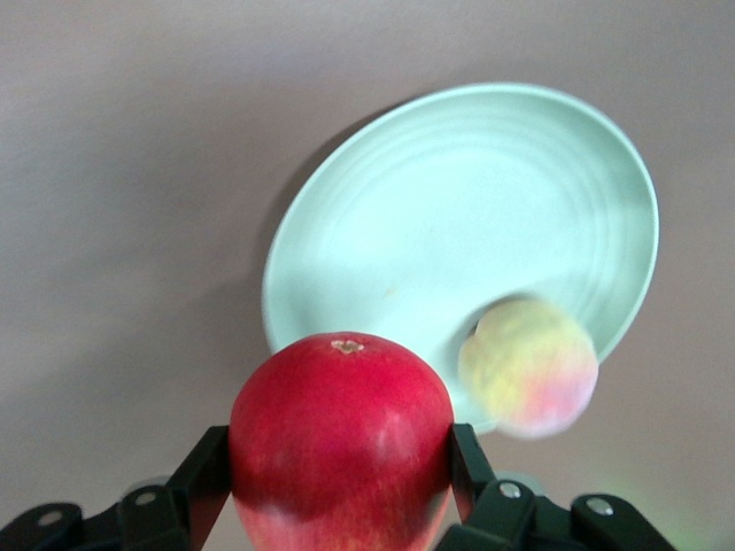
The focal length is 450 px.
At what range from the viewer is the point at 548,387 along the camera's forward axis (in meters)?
0.233

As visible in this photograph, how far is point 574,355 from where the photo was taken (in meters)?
0.234

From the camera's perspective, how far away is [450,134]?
0.709ft

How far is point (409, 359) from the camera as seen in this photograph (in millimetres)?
144

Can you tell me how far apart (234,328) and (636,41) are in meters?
0.260

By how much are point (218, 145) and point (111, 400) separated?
17.8 cm

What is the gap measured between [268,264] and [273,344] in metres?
0.051

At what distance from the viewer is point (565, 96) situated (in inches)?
8.78

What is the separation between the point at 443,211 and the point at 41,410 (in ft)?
0.891

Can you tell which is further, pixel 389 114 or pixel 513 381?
pixel 513 381

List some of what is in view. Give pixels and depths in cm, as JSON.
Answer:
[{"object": "green plate", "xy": [459, 207], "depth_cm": 23.9}, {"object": "apple", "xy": [341, 426], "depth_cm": 11.7}, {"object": "peach", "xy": [527, 367], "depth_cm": 23.4}]

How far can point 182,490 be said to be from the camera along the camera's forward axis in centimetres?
11.5

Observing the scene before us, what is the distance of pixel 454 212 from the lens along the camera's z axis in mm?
240

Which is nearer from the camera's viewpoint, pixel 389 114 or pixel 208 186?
pixel 389 114

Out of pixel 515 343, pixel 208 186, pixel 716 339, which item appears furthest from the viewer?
pixel 716 339

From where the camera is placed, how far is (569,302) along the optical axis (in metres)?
0.279

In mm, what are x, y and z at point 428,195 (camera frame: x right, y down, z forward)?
(31, -43, 233)

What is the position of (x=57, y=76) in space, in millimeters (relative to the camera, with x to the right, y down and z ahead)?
(-134, -87, 189)
